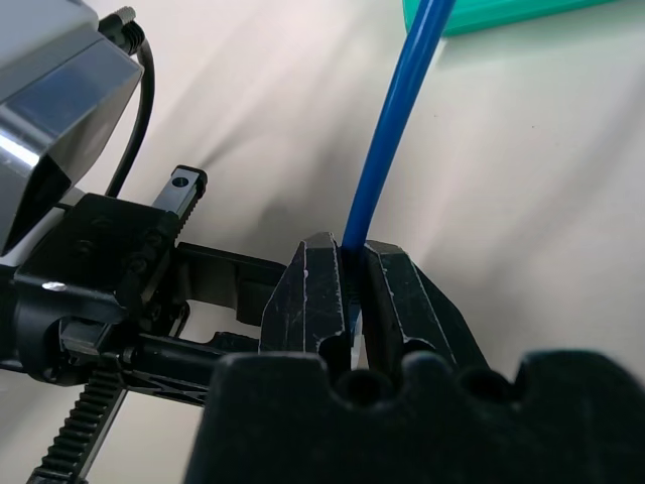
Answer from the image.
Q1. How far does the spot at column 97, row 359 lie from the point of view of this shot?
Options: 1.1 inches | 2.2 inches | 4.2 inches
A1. 4.2 inches

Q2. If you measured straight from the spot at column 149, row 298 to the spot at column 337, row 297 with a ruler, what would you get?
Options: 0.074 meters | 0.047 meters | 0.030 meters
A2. 0.074 meters

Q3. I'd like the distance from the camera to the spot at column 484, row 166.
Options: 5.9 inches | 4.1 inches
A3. 5.9 inches

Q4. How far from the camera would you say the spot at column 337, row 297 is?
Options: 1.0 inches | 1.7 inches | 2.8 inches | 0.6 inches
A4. 2.8 inches

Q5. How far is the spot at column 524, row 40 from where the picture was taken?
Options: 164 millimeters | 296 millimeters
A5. 164 millimeters

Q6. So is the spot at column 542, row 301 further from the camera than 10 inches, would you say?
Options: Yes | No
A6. No

